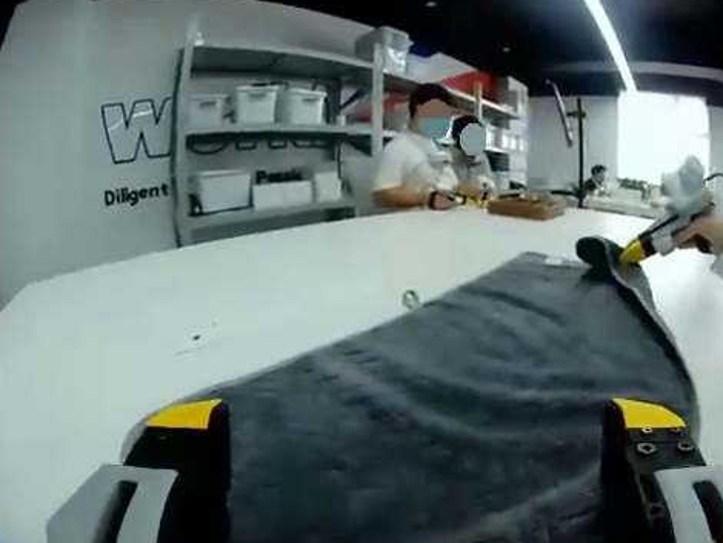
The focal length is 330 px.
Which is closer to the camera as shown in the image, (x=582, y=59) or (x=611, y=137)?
(x=582, y=59)

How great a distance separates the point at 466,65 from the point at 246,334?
5.03m

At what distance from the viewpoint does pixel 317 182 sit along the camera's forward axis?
8.296 ft

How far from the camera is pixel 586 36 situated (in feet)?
8.28

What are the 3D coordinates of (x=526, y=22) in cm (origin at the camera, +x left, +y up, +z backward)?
(-176.8, 289.0, -256.2)

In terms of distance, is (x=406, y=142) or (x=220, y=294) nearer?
(x=220, y=294)

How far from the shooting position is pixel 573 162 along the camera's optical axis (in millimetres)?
4473

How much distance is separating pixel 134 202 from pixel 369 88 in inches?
90.71

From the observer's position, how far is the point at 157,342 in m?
0.33

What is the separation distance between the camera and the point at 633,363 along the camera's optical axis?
21.9 cm

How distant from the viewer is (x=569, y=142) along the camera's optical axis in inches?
61.26

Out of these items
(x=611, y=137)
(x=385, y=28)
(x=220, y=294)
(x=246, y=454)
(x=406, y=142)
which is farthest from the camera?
(x=611, y=137)

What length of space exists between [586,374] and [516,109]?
5.05 metres

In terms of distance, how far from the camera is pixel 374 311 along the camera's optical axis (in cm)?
40.0

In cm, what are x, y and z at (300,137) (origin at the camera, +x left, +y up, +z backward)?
(56.9, 117.1, -269.5)

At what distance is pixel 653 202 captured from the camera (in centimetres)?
215.4

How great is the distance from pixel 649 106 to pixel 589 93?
3.695 feet

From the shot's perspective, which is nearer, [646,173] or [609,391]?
[609,391]

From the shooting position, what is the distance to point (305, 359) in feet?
0.96

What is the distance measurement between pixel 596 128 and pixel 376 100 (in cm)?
438.7

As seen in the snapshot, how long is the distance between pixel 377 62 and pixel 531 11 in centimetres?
198.5

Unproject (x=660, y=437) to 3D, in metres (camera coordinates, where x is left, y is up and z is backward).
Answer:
(-0.084, -0.051, -0.054)

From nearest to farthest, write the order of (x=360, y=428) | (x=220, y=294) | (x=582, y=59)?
(x=360, y=428), (x=220, y=294), (x=582, y=59)
